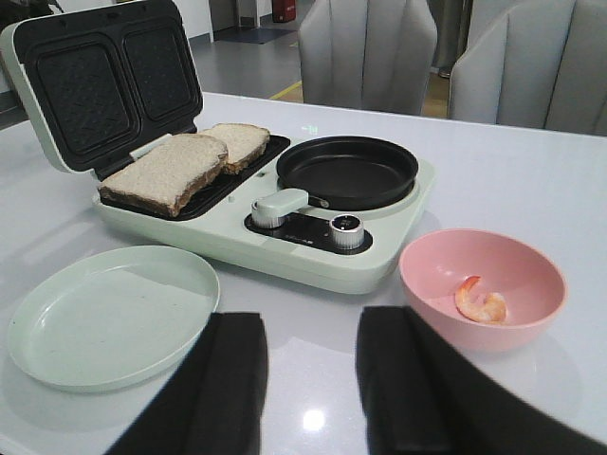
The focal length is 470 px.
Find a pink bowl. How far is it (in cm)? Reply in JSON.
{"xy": [434, 263], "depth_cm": 45.1}
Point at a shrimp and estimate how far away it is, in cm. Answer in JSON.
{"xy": [491, 312], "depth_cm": 41.8}
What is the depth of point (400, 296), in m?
0.460
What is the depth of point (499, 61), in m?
1.194
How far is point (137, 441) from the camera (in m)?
0.068
